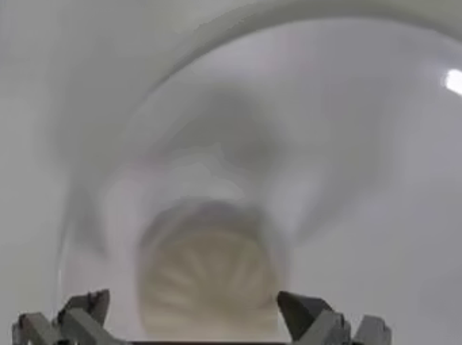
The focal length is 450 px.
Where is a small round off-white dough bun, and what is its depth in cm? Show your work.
Position in the image: (206, 276)
Edges: (140, 284), (278, 284)
Span in the image = 278 − 140 = 138 px
Real span ≈ 8.0 cm
Distance = focal length × real span / span in the image = 450 × 8.0 / 138 = 26.1 cm
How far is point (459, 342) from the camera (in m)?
0.263
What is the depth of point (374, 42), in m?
0.237
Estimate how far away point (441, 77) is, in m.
0.240
